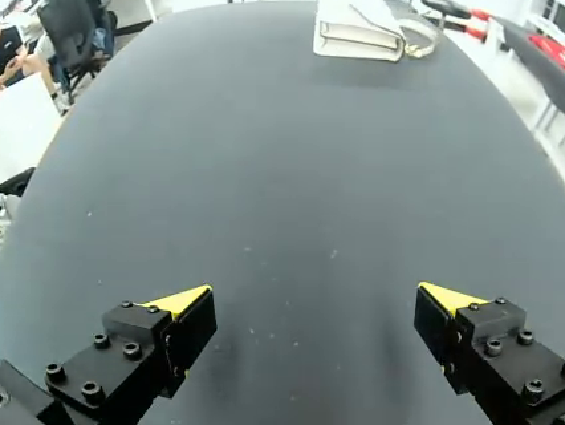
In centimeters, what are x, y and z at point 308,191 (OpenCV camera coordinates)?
(2.1, -1.7, 23.0)

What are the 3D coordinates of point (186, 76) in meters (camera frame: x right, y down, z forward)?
(-0.140, -0.186, 0.347)

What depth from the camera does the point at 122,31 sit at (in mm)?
2464

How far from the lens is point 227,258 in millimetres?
200

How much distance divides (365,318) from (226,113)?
0.804 feet

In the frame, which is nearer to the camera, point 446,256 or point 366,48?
point 446,256

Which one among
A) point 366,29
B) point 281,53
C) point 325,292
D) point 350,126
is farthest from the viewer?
point 281,53

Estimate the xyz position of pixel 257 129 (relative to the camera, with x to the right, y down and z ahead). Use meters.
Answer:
(-0.026, -0.083, 0.275)

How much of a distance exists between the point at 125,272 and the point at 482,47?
363.3 centimetres

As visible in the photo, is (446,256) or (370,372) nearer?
(370,372)

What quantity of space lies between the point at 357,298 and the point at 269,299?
0.059 meters

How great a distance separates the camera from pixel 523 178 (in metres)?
0.229

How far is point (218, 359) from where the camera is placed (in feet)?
0.527

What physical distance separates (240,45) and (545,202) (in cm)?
48.7

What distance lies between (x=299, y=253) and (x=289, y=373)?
0.086m

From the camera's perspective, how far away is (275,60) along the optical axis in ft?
1.184

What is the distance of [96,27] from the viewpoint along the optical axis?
155.9 centimetres

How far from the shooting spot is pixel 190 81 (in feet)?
1.107

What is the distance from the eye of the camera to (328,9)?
33.7cm

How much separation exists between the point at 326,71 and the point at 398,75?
0.105 meters

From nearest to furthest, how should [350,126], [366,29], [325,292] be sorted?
[325,292]
[350,126]
[366,29]

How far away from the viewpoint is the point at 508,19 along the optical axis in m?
1.876

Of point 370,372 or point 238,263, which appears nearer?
point 370,372
